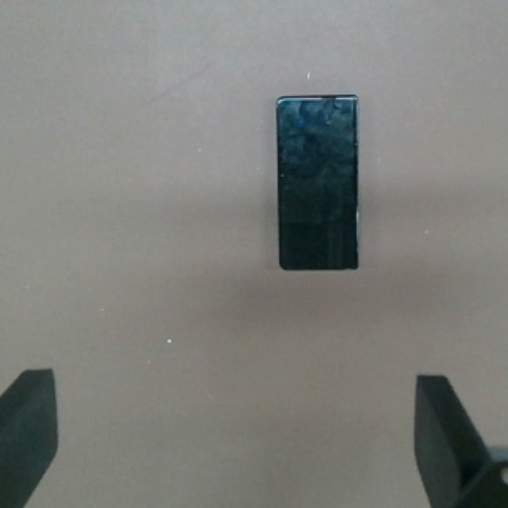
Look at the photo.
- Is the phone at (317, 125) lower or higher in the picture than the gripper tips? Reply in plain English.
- The phone at (317, 125) is higher in the picture.
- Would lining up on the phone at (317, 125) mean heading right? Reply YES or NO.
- YES.
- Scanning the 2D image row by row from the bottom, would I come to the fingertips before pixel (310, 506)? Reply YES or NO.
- NO.
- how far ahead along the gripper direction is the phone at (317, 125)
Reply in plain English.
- To be level with the phone at (317, 125), the gripper must still advance 38.8 centimetres.
